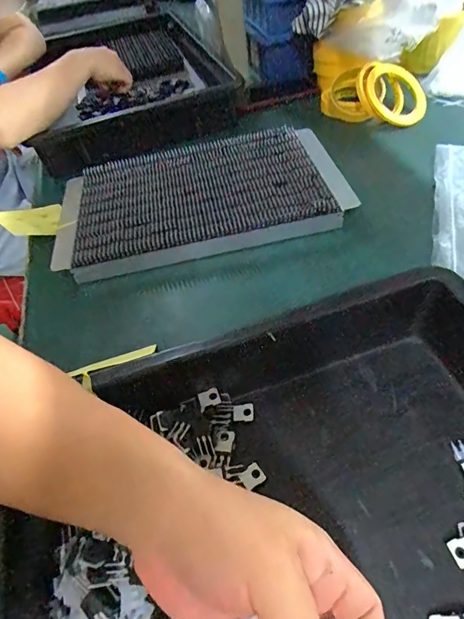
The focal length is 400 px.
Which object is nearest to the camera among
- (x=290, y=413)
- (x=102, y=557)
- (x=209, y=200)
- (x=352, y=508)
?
(x=102, y=557)

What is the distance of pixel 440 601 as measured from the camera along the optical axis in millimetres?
249

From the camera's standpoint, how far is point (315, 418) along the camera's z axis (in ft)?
1.12

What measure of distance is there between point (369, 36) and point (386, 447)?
2.185ft

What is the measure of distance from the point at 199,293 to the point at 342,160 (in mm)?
420

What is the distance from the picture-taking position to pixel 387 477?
1.001 ft

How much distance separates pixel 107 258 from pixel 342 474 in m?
0.34

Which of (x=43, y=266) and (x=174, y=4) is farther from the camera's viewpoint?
(x=174, y=4)

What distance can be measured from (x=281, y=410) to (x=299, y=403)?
0.057 feet

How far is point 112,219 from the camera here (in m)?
0.52

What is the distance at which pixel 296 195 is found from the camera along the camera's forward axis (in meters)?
0.51

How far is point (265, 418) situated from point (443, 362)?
0.16 metres

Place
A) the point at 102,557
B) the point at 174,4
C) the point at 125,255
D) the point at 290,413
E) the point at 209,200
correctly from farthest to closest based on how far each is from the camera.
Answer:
the point at 174,4 > the point at 209,200 > the point at 125,255 > the point at 290,413 > the point at 102,557

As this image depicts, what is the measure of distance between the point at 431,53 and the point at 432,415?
29.47 inches

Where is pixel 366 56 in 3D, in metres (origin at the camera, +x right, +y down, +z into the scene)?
(0.227, -0.429, 0.685)

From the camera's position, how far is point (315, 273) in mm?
480

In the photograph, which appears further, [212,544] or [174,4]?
[174,4]

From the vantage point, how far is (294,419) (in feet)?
1.12

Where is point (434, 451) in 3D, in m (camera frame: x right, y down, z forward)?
(0.155, 0.108, 0.309)

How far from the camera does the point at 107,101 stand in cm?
78.9

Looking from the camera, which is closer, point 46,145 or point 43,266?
point 43,266

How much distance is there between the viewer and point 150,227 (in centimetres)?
50.3

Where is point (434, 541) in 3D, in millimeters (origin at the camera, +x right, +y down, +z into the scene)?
(135, 155, 270)
